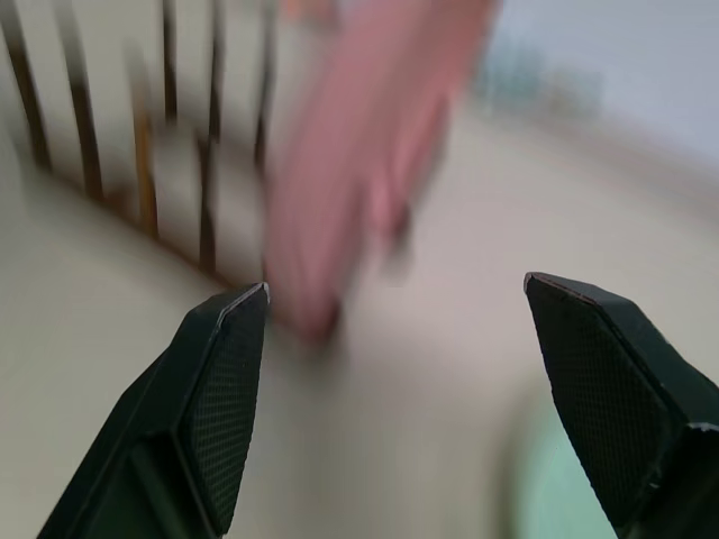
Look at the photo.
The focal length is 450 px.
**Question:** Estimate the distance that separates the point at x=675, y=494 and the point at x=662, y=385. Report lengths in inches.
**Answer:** 0.6 in

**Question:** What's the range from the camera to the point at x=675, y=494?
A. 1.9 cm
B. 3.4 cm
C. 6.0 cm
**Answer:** C

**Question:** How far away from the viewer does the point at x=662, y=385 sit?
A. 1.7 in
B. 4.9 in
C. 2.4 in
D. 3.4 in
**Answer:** C

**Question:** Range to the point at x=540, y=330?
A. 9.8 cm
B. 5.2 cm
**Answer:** A

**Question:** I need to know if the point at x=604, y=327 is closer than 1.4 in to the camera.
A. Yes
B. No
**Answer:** B

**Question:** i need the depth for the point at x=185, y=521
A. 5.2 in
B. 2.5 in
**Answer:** B

